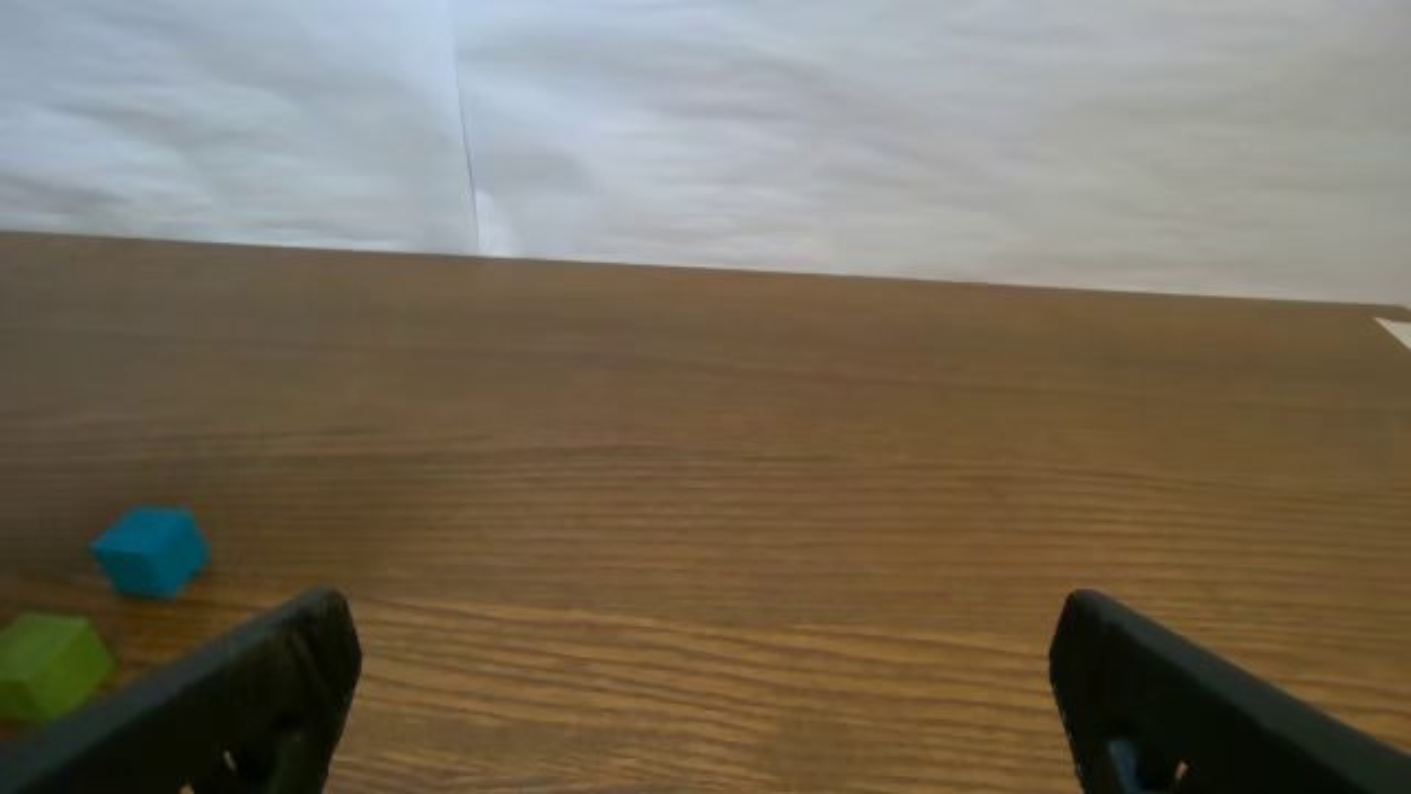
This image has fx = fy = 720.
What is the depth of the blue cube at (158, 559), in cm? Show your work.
Physical size ≈ 4.3 cm
Edges: (128, 511), (178, 592)
Apparent size = √((178 − 128)² + (592 − 511)²) = 95 px
Distance from the camera = focal length × physical size / apparent size = 720 × 4.3 / 95 = 32.6 cm
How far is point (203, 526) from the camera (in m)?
0.351
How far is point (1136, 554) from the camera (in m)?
0.352
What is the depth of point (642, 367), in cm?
49.3
